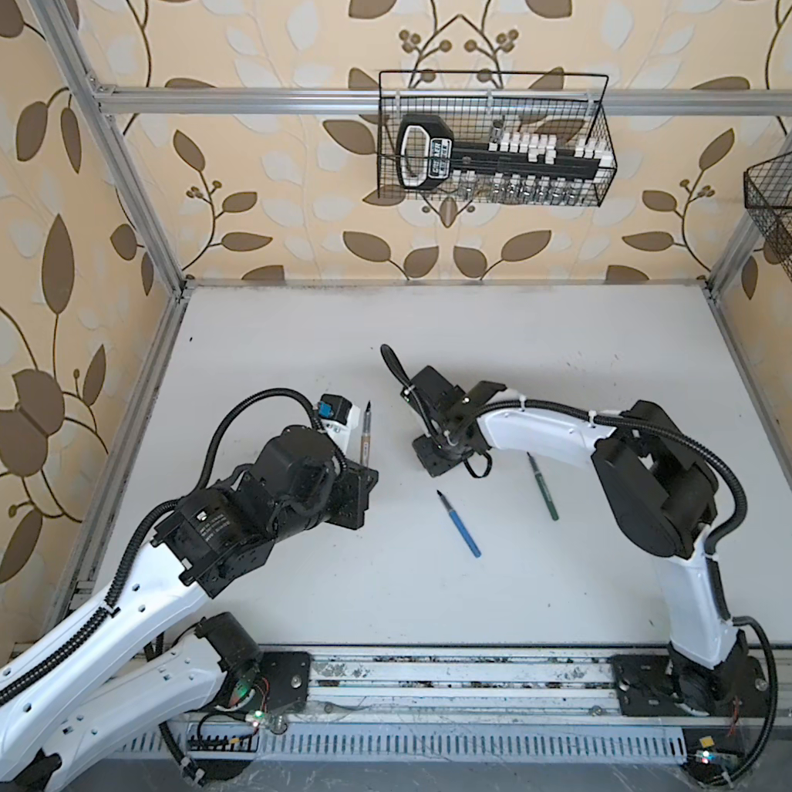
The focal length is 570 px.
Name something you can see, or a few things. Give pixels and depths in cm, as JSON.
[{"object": "black tool in basket", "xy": [429, 153], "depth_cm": 84.6}, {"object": "aluminium frame back bar", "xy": [106, 100], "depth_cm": 93.0}, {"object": "green pen", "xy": [555, 516], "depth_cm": 89.9}, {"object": "aluminium base rail", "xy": [650, 691], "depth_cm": 72.7}, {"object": "blue pen", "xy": [460, 525], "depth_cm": 88.5}]
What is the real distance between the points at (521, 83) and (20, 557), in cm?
103.2
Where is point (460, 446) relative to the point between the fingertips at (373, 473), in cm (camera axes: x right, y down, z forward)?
11.0, -4.1, -2.9
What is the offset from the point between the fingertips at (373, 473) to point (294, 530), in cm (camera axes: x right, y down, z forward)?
-7.0, 2.0, -16.4
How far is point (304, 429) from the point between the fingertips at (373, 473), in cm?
20.0
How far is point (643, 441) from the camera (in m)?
0.580
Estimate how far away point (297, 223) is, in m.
1.137
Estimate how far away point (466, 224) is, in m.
1.140
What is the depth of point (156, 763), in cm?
70.0
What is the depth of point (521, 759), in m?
0.701
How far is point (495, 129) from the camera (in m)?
0.810
